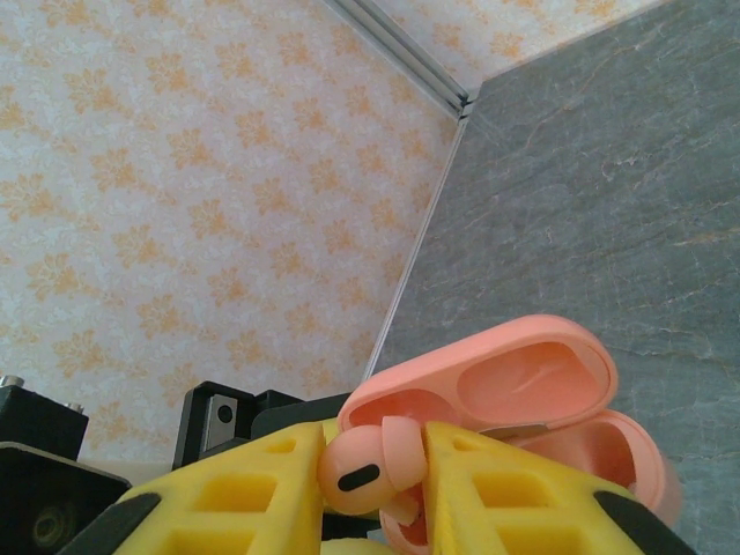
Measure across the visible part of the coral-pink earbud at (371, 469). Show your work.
Actual span ~ 1.5 cm
Edge pixels: (365, 512), (379, 426)
Span in pixels = sqrt((379 - 365)**2 + (512 - 426)**2) = 87 px
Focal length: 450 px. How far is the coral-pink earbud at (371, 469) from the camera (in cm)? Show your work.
Distance = focal length * actual span / span in pixels = 450 * 1.5 / 87 = 7.8 cm
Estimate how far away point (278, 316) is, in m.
0.67
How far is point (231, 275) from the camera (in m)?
0.63
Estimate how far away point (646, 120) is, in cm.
47.1
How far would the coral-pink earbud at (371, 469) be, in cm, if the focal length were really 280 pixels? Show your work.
Distance = focal length * actual span / span in pixels = 280 * 1.5 / 87 = 4.8 cm
